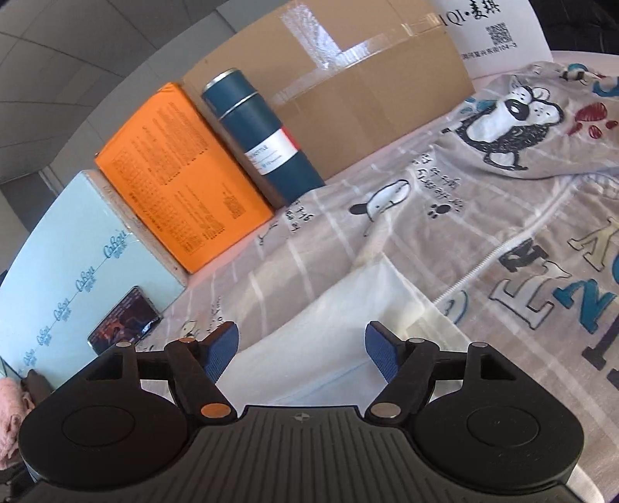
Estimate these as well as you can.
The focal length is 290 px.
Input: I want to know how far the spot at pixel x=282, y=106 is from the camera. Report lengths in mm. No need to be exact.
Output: Approximately 388 mm.
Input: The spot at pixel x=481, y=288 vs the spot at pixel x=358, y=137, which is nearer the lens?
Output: The nearer one is the spot at pixel x=481, y=288.
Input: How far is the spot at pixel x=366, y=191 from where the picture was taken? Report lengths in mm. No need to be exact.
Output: Looks like 284 mm.
